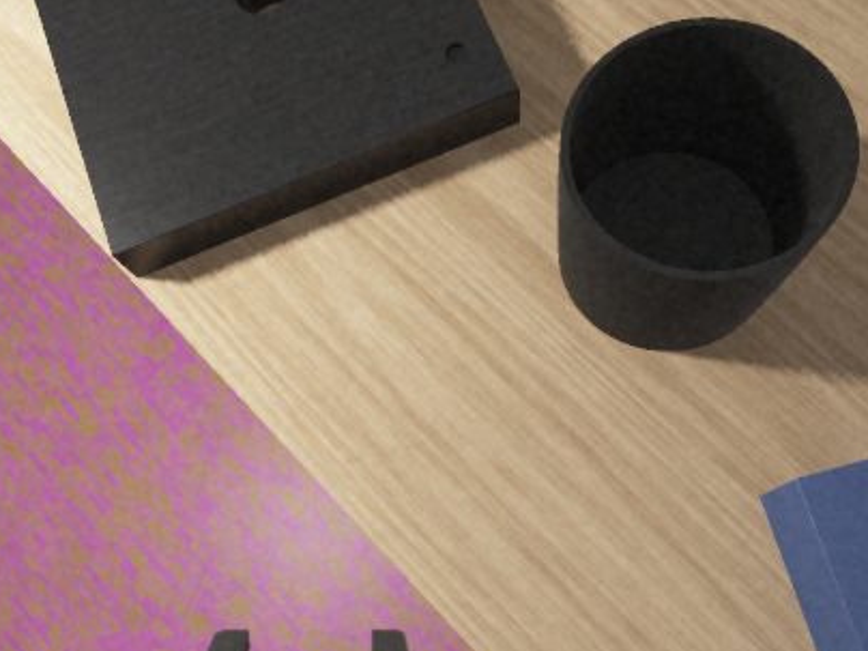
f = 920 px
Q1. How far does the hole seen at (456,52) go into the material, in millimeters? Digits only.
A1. 3

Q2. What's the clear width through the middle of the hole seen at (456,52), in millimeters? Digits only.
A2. 10

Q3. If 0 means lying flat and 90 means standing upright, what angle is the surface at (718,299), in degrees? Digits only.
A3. 89

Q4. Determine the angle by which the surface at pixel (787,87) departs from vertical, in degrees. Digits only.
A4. 1

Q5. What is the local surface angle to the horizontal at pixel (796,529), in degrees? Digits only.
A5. 90

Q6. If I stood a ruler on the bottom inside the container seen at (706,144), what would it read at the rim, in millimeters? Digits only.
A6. 85

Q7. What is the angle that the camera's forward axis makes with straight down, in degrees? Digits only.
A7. 18

